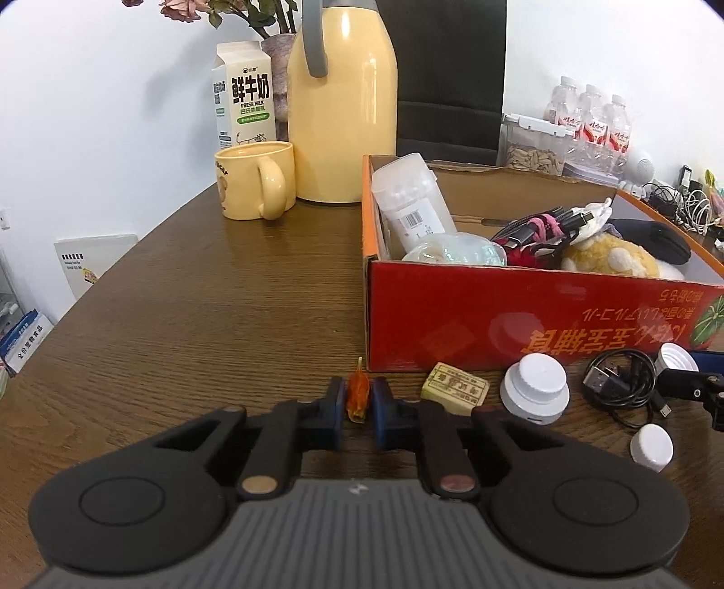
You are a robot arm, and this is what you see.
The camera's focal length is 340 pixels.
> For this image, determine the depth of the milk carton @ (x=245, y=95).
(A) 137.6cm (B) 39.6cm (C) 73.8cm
(B) 39.6cm
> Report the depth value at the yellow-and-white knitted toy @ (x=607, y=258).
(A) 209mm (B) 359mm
(A) 209mm
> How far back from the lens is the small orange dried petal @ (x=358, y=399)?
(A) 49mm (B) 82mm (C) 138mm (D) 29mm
(C) 138mm
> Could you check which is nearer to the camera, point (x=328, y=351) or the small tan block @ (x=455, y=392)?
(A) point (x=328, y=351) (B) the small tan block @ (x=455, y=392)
(B) the small tan block @ (x=455, y=392)
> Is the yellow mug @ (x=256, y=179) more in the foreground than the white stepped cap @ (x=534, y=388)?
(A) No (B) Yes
(A) No
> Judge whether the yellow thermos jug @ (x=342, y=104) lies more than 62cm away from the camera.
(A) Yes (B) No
(B) No
